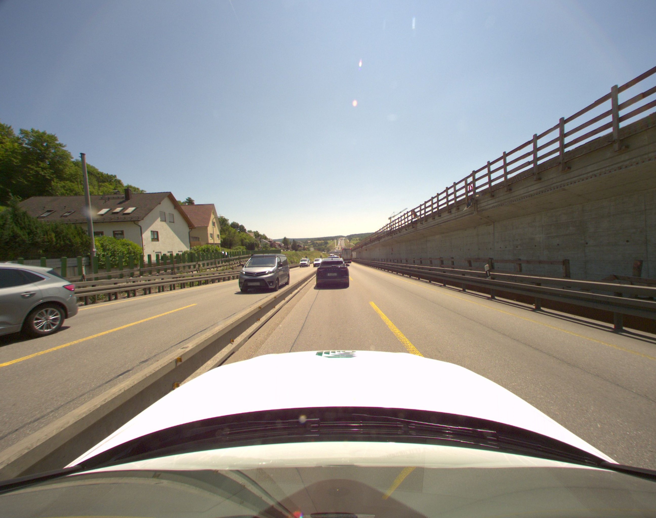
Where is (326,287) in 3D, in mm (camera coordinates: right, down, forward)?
(-302, 1589, 12963)

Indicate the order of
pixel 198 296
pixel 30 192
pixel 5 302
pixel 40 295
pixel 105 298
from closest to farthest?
pixel 5 302
pixel 40 295
pixel 105 298
pixel 198 296
pixel 30 192

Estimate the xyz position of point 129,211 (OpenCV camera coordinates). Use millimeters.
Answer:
(-24720, -5563, 29848)

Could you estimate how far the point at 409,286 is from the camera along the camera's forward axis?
1295 cm

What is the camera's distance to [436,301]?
8352mm

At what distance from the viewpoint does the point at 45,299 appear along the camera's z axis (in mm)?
5374

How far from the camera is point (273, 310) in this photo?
6.90 m

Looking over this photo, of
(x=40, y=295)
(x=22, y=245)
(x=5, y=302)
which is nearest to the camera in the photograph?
(x=5, y=302)

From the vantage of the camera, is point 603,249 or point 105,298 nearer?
point 105,298

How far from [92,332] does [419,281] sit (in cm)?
1474

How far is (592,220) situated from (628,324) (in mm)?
4917

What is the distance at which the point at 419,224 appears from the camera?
23.1 m

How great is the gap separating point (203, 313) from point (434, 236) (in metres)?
20.1

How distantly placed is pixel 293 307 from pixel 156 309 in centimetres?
477

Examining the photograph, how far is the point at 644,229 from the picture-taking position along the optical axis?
732cm

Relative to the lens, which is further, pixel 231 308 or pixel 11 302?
pixel 231 308

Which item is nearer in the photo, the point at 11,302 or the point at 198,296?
the point at 11,302

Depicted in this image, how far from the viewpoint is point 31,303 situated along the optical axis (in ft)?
16.8

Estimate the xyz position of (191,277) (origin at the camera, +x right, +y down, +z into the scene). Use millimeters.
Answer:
(-9807, 1340, 17092)

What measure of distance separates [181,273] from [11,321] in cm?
1357

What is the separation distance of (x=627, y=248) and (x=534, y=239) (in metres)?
3.59

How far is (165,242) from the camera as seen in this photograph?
34370mm

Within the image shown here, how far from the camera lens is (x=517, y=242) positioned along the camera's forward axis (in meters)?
12.4
